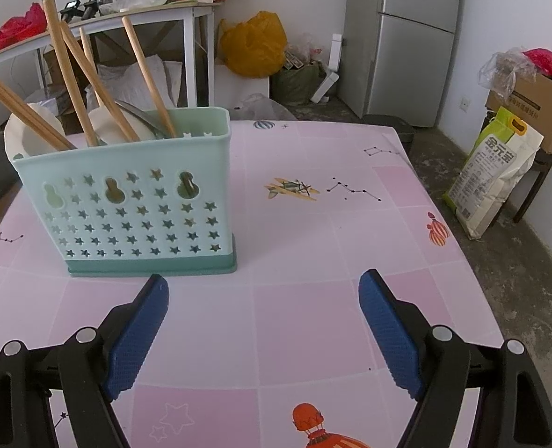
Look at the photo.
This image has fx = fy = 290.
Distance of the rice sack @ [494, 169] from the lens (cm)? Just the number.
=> 87
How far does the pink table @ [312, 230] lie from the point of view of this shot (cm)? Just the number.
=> 33
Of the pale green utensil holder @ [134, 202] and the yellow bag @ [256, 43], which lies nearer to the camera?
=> pale green utensil holder
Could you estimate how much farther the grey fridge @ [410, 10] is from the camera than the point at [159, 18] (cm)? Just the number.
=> 51
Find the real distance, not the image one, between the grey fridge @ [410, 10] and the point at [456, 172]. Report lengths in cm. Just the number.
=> 98
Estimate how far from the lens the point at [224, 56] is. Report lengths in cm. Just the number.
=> 151
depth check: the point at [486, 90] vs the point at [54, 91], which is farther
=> point at [486, 90]
